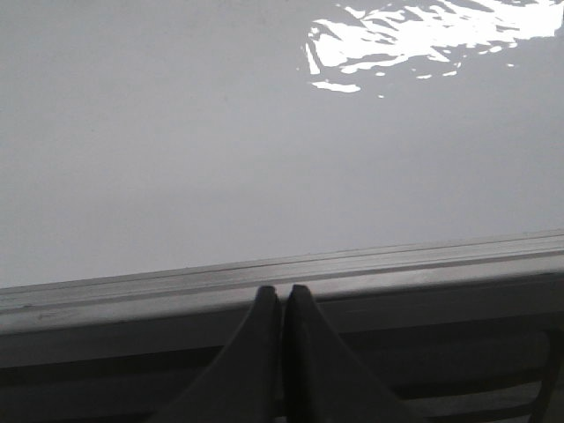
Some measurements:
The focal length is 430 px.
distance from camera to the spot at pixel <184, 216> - 201 millimeters.
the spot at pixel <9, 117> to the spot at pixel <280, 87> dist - 130 millimeters.
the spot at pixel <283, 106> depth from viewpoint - 206 millimeters.
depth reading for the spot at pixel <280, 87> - 208 millimeters.
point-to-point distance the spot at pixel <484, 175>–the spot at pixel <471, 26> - 72 millimeters.
